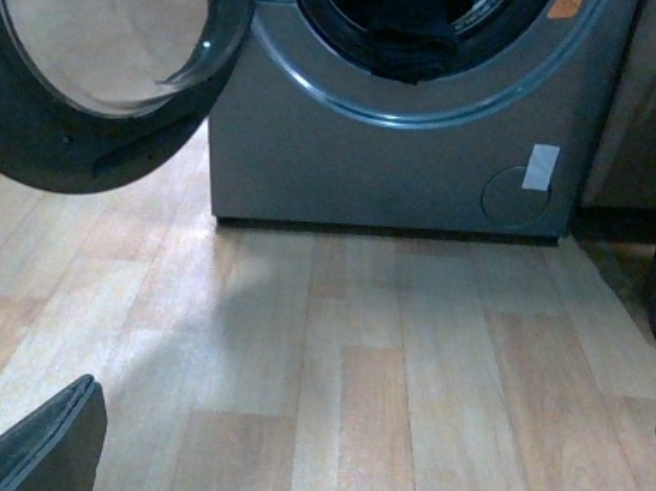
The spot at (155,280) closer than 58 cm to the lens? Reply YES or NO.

NO

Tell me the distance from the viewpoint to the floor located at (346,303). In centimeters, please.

The depth is 103.5 cm.

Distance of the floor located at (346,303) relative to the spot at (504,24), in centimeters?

Around 46.7 cm, point to point.

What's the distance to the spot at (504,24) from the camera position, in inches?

Looks like 40.0 in.

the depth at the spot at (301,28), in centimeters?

Somewhere near 99.5 cm.

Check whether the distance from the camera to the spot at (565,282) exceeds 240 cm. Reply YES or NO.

NO

